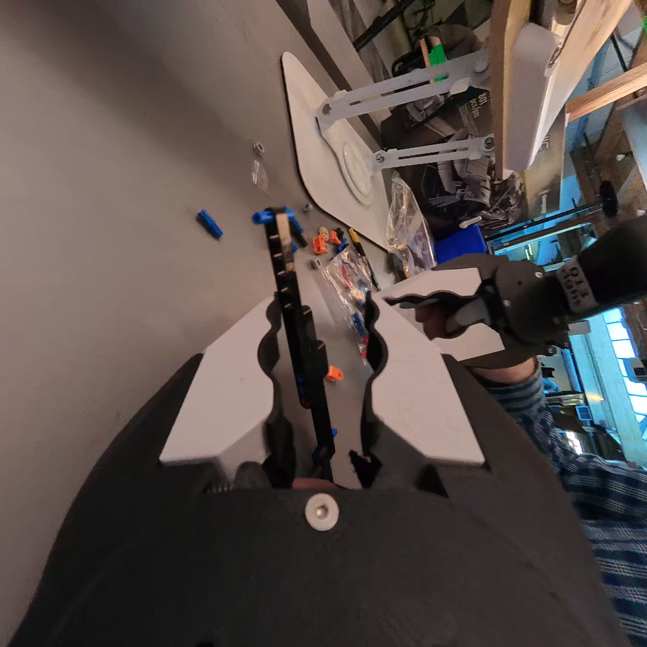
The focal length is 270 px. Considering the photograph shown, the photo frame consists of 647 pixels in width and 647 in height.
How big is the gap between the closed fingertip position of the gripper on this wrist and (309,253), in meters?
0.091

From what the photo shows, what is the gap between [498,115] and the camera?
22.4cm

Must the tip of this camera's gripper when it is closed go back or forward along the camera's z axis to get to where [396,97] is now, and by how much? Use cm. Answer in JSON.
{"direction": "forward", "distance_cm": 8.2}

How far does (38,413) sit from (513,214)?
2.724 feet

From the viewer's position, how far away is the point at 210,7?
7.64 inches

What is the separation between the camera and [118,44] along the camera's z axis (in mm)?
133

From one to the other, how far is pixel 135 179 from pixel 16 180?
4.1 centimetres

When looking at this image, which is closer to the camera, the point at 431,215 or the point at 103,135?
the point at 103,135

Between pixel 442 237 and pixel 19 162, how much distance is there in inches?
30.75

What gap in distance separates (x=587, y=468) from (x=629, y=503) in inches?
1.96

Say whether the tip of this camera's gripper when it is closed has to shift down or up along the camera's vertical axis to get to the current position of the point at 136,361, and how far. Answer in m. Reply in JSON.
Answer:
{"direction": "down", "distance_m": 0.031}

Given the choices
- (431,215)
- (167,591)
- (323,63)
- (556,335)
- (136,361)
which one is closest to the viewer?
(167,591)

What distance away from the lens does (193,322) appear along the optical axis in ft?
0.440

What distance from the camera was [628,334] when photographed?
4755 millimetres

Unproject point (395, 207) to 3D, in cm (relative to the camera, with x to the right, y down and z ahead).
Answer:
(10.2, -16.4, 38.5)

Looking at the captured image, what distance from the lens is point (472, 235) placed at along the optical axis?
0.636 m

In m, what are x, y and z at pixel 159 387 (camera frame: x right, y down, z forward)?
(-0.070, 0.027, 0.116)

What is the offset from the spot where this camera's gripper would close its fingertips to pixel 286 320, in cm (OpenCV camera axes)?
(-1.8, 1.4, -2.1)

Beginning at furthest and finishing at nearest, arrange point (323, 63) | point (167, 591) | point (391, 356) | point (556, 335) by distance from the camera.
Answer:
1. point (323, 63)
2. point (556, 335)
3. point (391, 356)
4. point (167, 591)

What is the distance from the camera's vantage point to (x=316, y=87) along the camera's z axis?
30.5 cm

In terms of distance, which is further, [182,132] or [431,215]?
[431,215]

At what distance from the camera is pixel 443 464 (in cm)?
6.1

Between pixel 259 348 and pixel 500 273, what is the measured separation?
223 millimetres

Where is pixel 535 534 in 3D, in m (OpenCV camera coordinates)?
(0.039, 0.038, 0.049)

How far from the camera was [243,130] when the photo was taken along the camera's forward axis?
0.195 m

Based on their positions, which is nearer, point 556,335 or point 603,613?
point 603,613

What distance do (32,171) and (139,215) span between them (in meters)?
0.034
